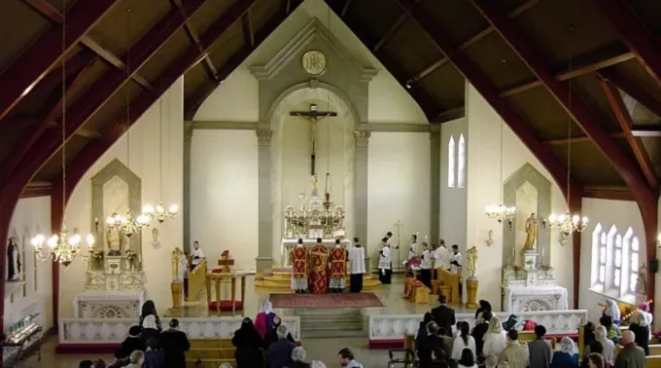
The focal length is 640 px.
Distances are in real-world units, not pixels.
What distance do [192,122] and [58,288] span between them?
7.64 m

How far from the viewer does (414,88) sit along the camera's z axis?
2352cm

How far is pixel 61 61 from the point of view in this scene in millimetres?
11641

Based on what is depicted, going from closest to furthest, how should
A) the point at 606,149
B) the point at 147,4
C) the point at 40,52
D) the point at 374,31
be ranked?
1. the point at 40,52
2. the point at 147,4
3. the point at 606,149
4. the point at 374,31

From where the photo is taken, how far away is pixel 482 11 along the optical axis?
1457 cm

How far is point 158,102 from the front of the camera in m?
18.2

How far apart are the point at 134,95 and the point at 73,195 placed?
3338 mm

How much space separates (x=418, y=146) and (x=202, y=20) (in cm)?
1068

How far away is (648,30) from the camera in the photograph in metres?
11.8

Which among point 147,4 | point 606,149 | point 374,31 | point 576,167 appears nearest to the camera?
point 147,4

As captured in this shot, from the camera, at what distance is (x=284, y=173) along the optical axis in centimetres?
2509

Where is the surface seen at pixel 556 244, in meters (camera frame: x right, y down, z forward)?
(6.92, 1.86, 19.67)

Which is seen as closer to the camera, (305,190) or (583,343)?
(583,343)

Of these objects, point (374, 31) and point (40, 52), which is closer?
point (40, 52)

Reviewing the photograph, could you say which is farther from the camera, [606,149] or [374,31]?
[374,31]

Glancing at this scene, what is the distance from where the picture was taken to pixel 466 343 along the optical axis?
10.5 meters

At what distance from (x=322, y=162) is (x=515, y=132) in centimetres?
870

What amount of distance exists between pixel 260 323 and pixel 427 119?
1367cm

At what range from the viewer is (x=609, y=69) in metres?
13.6

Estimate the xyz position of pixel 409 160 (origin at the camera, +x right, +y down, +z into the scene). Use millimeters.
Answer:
(2983, -897, 24203)

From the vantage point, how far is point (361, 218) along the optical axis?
2388 cm

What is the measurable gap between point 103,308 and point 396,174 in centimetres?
1163

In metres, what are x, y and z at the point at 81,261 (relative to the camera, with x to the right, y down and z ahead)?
(-7.04, 2.18, 18.14)
